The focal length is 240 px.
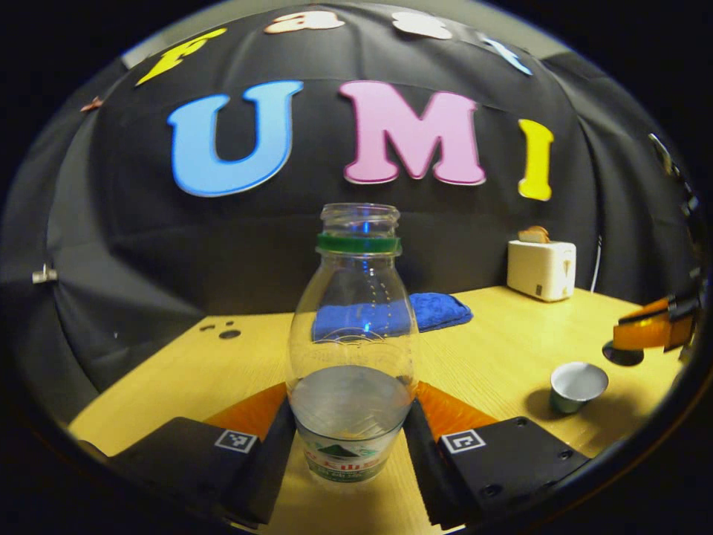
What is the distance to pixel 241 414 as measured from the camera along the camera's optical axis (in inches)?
3.32

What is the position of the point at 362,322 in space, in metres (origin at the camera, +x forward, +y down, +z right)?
(0.086, 0.023, 0.002)

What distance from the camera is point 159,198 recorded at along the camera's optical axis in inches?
15.25

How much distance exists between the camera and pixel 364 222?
0.281 feet

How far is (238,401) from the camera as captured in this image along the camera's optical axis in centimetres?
24.0

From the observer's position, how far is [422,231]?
0.538 metres

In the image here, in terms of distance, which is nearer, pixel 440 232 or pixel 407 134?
pixel 407 134

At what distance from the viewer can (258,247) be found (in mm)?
481

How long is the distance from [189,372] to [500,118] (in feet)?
3.258

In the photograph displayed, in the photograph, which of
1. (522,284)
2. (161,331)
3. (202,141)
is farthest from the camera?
(522,284)

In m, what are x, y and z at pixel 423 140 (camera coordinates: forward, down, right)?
(0.450, -0.323, 0.152)

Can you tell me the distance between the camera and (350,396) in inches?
3.28

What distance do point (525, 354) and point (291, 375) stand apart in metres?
0.378

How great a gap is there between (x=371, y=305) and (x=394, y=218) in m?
0.039

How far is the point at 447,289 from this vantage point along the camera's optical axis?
61.5 cm

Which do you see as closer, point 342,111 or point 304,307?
point 304,307

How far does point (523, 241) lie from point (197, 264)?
0.893m

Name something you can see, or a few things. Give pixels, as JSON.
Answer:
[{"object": "green-labelled water bottle", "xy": [351, 349]}]
